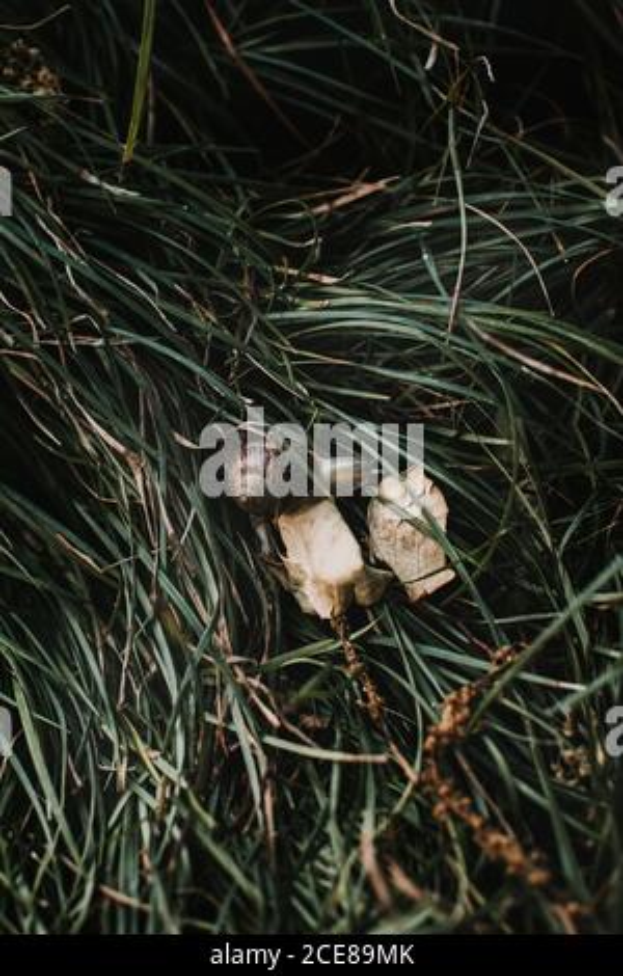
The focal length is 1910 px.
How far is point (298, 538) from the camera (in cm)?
77.8
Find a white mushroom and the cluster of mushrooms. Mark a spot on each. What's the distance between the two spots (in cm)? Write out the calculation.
White mushroom: at (410, 532), depth ≈ 77.5 cm
Cluster of mushrooms: at (335, 545), depth ≈ 76.9 cm
Difference in the image plane ≈ 3.1 cm
Depth difference = 77.5 - 76.9 = 0.6 cm
Straight-line distance = √(difference in the image plane² + depth difference²) = √(3.1² + 0.6²) = 3.2 cm
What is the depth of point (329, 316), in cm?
79.7
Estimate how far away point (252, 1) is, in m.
0.864
